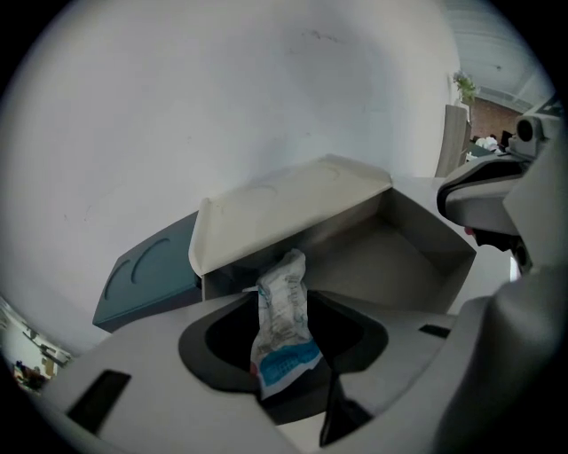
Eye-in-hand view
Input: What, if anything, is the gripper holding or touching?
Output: A crumpled white and blue packet
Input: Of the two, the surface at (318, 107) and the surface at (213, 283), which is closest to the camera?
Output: surface at (213, 283)
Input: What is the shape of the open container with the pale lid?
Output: The open container is a rectangular box.
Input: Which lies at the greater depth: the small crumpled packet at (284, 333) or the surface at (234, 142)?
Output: surface at (234, 142)
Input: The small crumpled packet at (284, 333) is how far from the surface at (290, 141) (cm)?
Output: 25.3
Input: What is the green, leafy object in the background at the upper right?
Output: A plant
